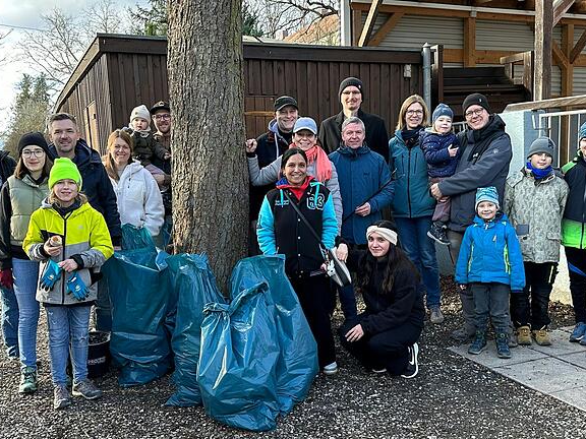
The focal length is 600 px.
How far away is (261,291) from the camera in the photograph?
360 centimetres

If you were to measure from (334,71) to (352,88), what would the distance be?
2.88 meters

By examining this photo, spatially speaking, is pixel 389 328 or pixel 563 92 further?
pixel 563 92

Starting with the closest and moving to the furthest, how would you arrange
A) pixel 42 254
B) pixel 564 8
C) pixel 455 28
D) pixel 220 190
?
pixel 42 254 → pixel 220 190 → pixel 564 8 → pixel 455 28

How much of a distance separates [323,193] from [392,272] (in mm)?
725

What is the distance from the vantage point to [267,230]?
409 centimetres

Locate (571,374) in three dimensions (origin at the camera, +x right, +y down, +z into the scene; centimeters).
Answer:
(192, 107, 405)

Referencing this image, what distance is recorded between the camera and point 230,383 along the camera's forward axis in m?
3.24

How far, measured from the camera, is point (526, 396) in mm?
3725

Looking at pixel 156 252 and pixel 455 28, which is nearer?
pixel 156 252

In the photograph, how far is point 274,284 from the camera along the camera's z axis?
3774 millimetres

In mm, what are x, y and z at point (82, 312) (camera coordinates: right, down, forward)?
(-1324, 588, 3821)

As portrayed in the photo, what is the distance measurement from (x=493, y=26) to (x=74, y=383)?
37.2ft

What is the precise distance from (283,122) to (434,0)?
799 cm

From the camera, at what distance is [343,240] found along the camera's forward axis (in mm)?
4365

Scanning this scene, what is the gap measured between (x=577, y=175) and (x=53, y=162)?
390cm

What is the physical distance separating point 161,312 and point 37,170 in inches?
47.4

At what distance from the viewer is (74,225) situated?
3.69m

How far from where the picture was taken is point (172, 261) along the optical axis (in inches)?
157

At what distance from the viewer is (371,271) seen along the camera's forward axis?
4183 millimetres

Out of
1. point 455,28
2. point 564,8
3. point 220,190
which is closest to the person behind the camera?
point 220,190

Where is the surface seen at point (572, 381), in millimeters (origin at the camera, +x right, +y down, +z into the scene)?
(1865, 1084, 3931)

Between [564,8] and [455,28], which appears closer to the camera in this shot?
[564,8]
